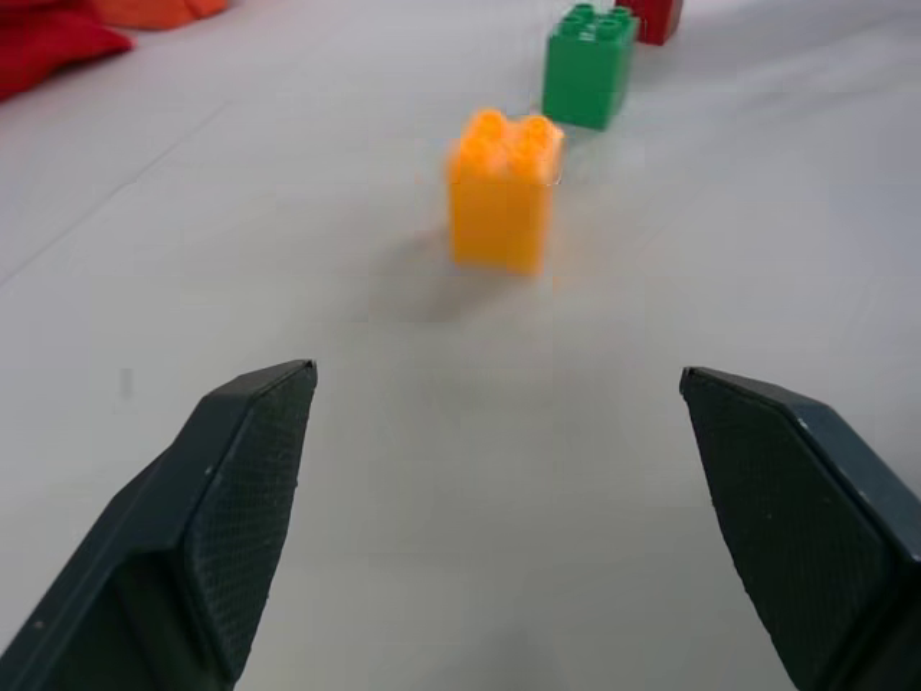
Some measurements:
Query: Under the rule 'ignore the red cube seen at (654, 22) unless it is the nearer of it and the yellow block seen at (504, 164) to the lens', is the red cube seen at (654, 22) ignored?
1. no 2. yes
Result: 2.
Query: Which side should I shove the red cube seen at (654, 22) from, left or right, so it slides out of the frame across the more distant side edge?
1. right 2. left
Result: 1.
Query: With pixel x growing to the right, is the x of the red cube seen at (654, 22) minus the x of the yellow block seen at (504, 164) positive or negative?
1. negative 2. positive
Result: 2.
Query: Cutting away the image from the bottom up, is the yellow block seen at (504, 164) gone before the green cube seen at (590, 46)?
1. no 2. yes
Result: 2.
